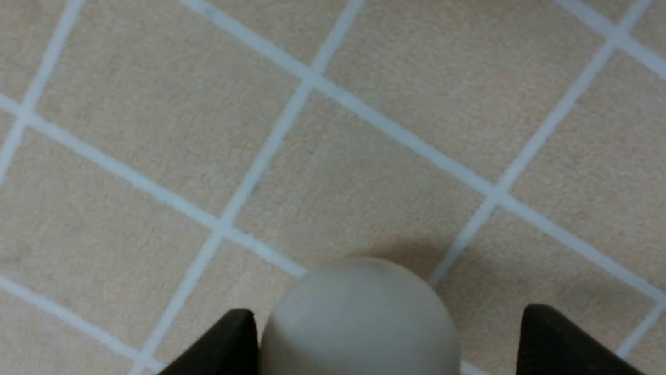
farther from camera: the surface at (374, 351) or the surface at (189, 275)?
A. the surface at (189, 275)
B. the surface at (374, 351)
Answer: A. the surface at (189, 275)
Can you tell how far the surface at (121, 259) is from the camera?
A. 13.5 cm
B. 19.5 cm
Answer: A. 13.5 cm
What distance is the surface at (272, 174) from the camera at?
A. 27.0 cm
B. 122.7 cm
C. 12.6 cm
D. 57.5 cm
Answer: C. 12.6 cm
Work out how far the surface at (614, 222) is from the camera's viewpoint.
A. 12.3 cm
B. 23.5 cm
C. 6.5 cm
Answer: A. 12.3 cm
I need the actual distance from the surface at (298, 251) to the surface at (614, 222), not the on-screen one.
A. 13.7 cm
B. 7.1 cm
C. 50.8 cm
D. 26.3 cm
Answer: B. 7.1 cm
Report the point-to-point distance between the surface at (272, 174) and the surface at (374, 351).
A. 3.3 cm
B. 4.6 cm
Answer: B. 4.6 cm
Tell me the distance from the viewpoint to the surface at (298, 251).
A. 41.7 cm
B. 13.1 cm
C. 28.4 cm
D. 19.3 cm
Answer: B. 13.1 cm
